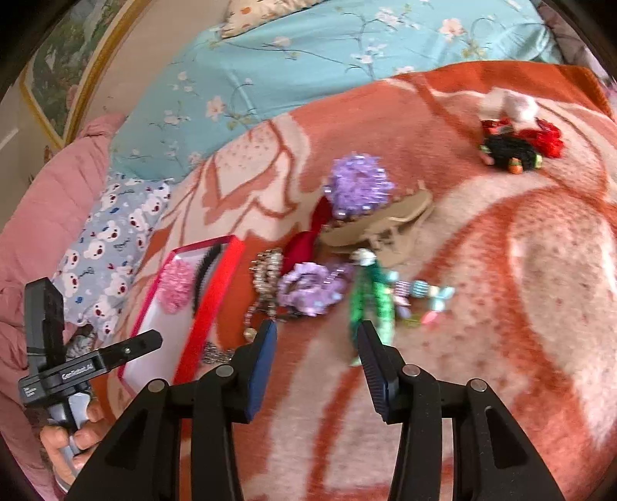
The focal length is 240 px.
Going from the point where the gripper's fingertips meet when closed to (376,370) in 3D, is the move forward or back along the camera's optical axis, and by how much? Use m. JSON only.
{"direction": "back", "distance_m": 0.049}

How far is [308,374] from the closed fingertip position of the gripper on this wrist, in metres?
0.063

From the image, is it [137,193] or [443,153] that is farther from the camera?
[137,193]

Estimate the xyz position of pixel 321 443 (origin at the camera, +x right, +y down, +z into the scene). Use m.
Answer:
(0.005, 0.118, 0.124)

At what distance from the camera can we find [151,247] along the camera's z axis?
1.966 ft

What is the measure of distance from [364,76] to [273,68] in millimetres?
196

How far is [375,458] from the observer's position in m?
0.102

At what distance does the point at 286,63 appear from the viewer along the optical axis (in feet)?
1.212

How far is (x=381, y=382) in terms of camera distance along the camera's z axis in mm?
72

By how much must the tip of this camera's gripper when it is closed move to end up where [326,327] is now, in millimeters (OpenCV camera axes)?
(10, 16, 65)

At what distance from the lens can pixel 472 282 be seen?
144mm

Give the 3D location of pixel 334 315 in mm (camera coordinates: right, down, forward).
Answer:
(18, 44, 199)

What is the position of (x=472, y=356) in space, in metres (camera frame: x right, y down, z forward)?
(0.097, 0.056, 0.112)

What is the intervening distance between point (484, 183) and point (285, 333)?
244 millimetres

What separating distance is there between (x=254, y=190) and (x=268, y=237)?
0.452ft

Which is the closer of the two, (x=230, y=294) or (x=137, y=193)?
(x=230, y=294)

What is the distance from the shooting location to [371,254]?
7.35 inches

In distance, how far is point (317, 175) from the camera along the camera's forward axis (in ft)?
1.203

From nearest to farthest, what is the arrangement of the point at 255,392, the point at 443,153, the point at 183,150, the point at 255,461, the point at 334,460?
the point at 255,392 → the point at 334,460 → the point at 255,461 → the point at 443,153 → the point at 183,150

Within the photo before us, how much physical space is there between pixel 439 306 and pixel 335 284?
86mm

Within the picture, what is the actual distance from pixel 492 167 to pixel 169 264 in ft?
1.633

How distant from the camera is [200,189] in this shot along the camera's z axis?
561 millimetres

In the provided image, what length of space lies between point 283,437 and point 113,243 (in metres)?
0.680

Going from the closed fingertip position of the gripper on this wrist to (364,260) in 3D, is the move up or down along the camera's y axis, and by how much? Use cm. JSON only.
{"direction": "up", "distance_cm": 4.0}

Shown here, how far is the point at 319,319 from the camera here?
0.206 m

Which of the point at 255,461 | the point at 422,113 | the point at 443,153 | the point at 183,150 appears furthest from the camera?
the point at 183,150
